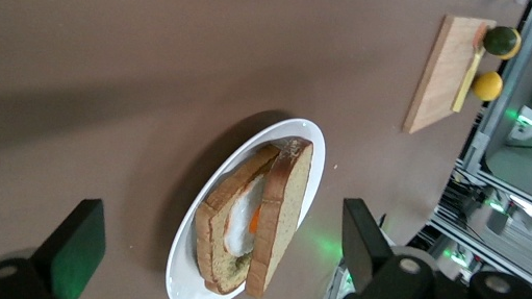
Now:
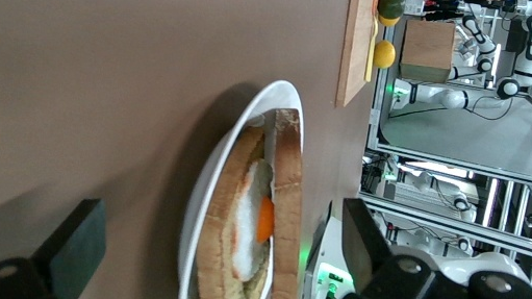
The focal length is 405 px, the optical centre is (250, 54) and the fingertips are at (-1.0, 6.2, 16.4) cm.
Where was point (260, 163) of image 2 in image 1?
[265, 176]
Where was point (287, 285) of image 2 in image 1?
[260, 271]
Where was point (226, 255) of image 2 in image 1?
[217, 234]
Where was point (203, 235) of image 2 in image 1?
[199, 217]
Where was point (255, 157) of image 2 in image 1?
[263, 171]
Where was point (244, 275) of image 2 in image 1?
[234, 252]
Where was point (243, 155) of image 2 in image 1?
[253, 167]
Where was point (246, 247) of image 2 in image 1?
[237, 233]
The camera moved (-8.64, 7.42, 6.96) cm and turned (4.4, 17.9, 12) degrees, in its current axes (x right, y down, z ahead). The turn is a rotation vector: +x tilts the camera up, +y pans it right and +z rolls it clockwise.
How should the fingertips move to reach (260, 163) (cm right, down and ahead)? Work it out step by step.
Match in image 1: (265, 176)
Lens distortion: small
With the camera's turn undone = (265, 176) rotated by (-4.4, -17.9, -12) degrees = (166, 222)
Disparity in x = 166 - 260 = -94 px
Pixels from centre = 166 - 250 = -84 px
Depth = (focal length · move right - pixels from centre · move ahead) / disparity = (405 · (-8.64) - (-84) · 6.96) / (-94) = (-3499.2 - (-584.64)) / (-94) = -2914.56 / (-94) = 31.0 cm
Right of the camera = (x - centre x) · depth / focal length = (260 - 250) · 31.0 / 405 = 0.8 cm
Down from the camera = (y - centre y) · depth / focal length = (163 - 54) · 31.0 / 405 = 8.3 cm
From the fingertips = (right, down, depth) - fingertips = (0.8, 8.3, 31.0) - (-1.0, 6.2, 16.4) = (1.8, 2.1, 14.6) cm
If I closed now, would that point be between the fingertips? no
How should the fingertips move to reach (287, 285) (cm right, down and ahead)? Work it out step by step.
Match in image 1: (260, 271)
Lens distortion: small
With the camera's turn undone = (260, 271) rotated by (-4.4, -17.9, -12) degrees = (181, 325)
Disparity in x = 181 - 287 = -106 px
Pixels from centre = 181 - 250 = -69 px
Depth = (focal length · move right - pixels from centre · move ahead) / disparity = (405 · (-8.64) - (-69) · 6.96) / (-106) = (-3499.2 - (-480.24)) / (-106) = -3018.96 / (-106) = 28.5 cm
Right of the camera ≈ 2.7 cm
Down from the camera ≈ 16.5 cm
From the fingertips = (right, down, depth) - fingertips = (2.7, 16.5, 28.5) - (-1.0, 6.2, 16.4) = (3.7, 10.3, 12.1) cm
If I closed now, would that point be between the fingertips? no
